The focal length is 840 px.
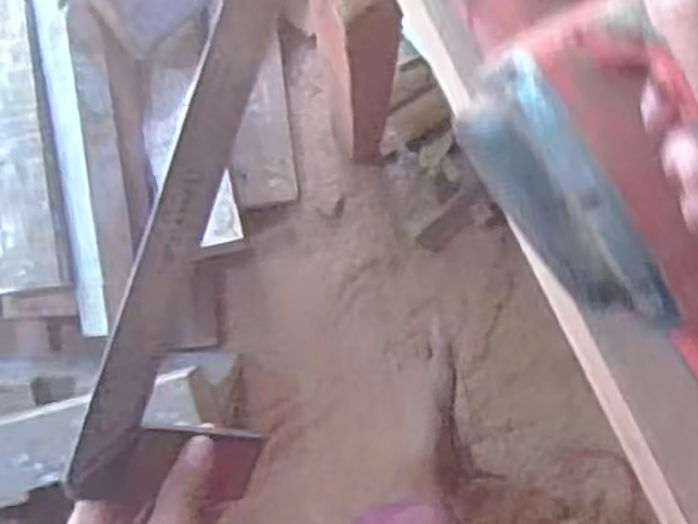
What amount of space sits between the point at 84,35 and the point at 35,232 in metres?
0.27

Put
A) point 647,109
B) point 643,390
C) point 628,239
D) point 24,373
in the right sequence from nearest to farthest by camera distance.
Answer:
point 647,109
point 628,239
point 643,390
point 24,373

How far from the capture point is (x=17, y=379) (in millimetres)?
1179

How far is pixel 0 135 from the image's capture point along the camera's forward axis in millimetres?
1136

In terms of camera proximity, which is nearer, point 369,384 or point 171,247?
point 171,247

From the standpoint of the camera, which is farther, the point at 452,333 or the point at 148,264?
the point at 452,333

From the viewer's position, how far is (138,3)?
110.5cm

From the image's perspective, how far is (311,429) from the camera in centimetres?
125.9

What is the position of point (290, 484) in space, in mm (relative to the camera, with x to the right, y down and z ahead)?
(-87, 335, 1250)

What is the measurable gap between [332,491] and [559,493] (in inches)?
13.13

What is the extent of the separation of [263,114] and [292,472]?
1.758 feet

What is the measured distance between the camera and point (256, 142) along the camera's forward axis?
123.3cm

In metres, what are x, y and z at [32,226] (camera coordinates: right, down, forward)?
(-0.430, -0.048, 1.150)

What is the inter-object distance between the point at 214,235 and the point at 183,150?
2.415 feet

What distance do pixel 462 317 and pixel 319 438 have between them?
0.28 m

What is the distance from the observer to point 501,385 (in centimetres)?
120.7

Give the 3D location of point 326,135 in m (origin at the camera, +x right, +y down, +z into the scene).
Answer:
(-0.033, -0.189, 1.257)

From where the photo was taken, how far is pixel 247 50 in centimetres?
44.5

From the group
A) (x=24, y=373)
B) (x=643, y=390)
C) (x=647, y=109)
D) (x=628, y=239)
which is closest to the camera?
(x=647, y=109)

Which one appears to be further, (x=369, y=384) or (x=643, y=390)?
(x=369, y=384)

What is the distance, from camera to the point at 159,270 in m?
0.43

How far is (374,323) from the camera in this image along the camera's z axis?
125.0cm

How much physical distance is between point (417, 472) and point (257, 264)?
1.351 feet
